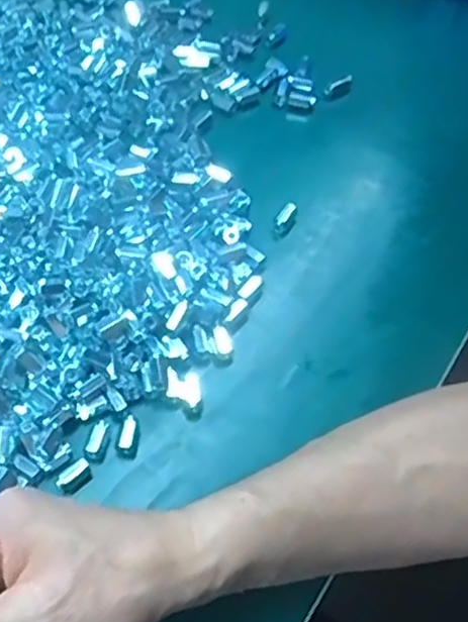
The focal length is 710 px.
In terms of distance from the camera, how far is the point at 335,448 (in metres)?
0.362

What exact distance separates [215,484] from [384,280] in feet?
0.616

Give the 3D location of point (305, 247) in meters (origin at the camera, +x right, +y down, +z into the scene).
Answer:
(0.050, -0.045, 0.521)

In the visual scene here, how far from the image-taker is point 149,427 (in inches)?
16.93

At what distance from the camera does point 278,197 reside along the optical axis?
53.4cm

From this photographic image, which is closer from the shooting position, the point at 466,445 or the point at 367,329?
the point at 466,445

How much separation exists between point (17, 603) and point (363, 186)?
0.397 meters

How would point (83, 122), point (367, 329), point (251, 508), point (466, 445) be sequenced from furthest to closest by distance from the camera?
point (83, 122), point (367, 329), point (466, 445), point (251, 508)

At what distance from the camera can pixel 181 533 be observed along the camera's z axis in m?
0.315

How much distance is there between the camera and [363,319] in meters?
0.485

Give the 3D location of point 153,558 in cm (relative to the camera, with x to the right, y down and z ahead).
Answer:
(-3.5, 10.6, 30.0)

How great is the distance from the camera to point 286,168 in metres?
0.566

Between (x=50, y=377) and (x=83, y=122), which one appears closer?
(x=50, y=377)

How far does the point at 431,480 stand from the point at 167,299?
195mm

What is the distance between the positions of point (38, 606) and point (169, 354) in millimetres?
201

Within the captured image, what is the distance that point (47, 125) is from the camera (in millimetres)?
555

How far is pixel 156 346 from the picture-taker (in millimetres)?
450

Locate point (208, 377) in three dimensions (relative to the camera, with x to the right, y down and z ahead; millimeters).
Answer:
(-17, 42, 454)

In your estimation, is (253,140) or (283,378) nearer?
(283,378)

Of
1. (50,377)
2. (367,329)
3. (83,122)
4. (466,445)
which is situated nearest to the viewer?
(466,445)

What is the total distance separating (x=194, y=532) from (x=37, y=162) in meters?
0.286

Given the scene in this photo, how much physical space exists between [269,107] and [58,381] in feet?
0.997

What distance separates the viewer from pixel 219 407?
0.445 m
